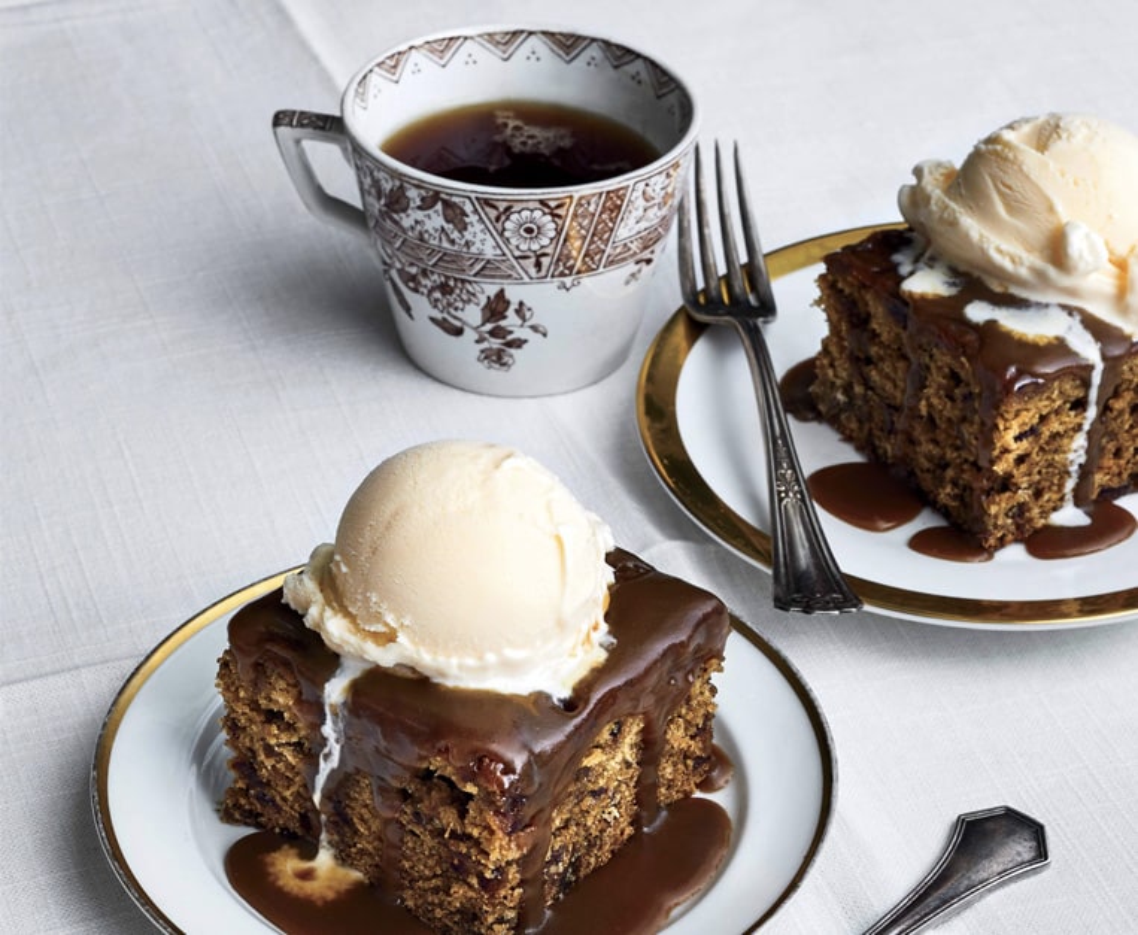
- How much distance lies between the teacup located at <494, 236> and the scoop of vanilla ice cream located at <464, 573>, point to point, in centimetres? Leave out the unit.
= 15.4
- How much distance lies between the fork handle located at <791, 500> and pixel <492, 354>, point to point, in centimetres? Leave out the unit.
= 9.9
- How much distance lies between pixel <112, 275> and pixel <430, 331>, point to point, in centimetres? Leave out the unit.
= 11.1
- Give me the depth of the fork handle located at <791, 500>. Report lengths in centimetres. Leave out the unit.
= 59.4
- What's the depth to the scoop of vanilla ice cream located at <464, 573>, in centimetres? Leave out the unit.
= 48.7
- depth check: pixel <838, 45> vs the teacup, which is farther
= pixel <838, 45>
- How far away from the viewer does pixel <492, 354> sit, in centimetres? Leave out the unit.
= 64.9
- Estimate the camera's range to pixel <112, 275>. Report lengths in centimetres. Leave out the unit.
= 70.7
